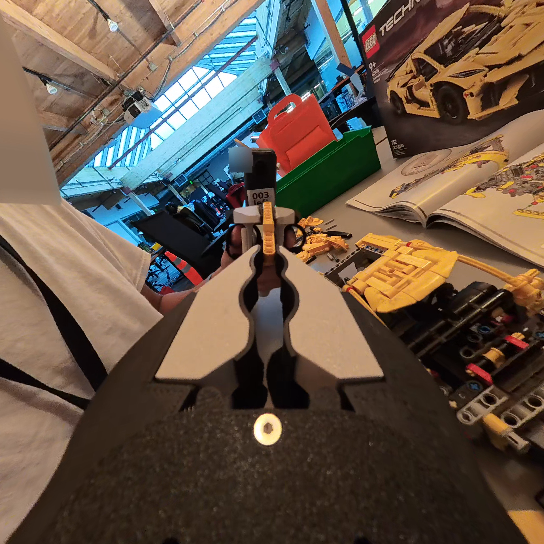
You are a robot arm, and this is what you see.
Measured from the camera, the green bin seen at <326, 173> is 22.6 inches away.
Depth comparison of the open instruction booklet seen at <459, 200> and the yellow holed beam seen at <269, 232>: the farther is the open instruction booklet.
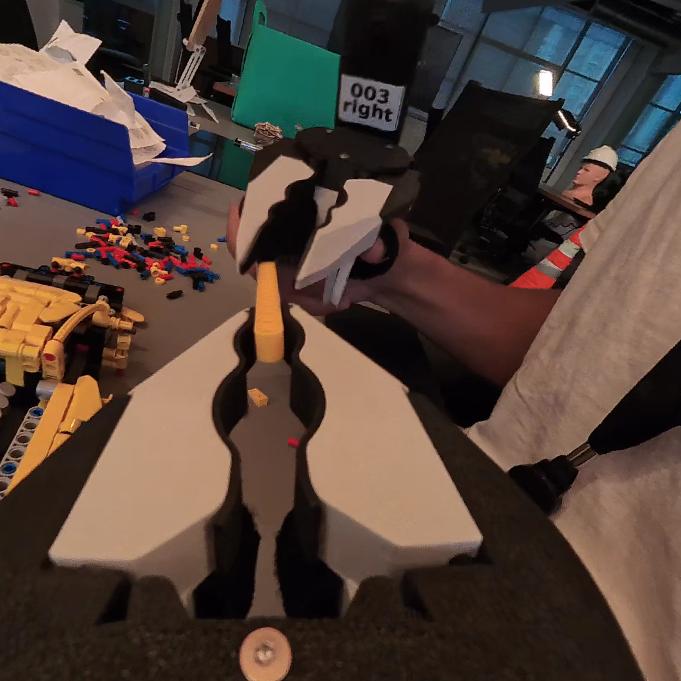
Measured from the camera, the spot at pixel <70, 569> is 2.2 inches away.
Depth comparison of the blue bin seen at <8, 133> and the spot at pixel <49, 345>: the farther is the blue bin seen at <8, 133>.
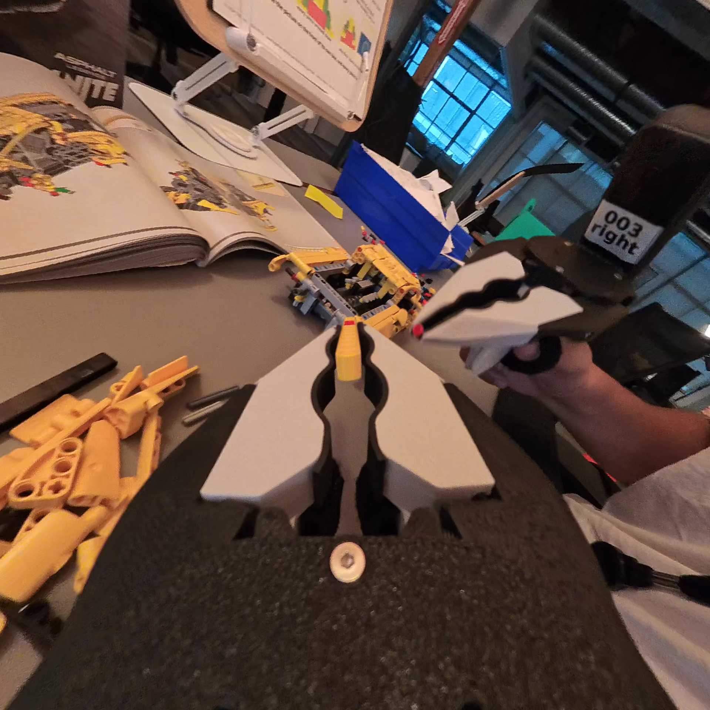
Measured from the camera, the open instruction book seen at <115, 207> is 7.7 inches away.
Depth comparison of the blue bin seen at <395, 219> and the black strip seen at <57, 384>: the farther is the blue bin.
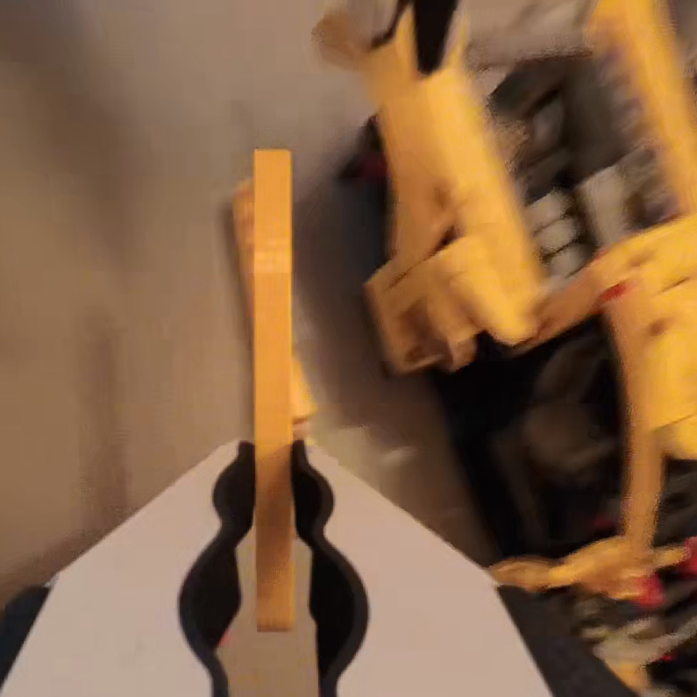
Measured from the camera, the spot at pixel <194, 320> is 8.1 inches away.
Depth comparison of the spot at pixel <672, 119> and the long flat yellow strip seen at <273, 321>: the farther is the spot at pixel <672, 119>.
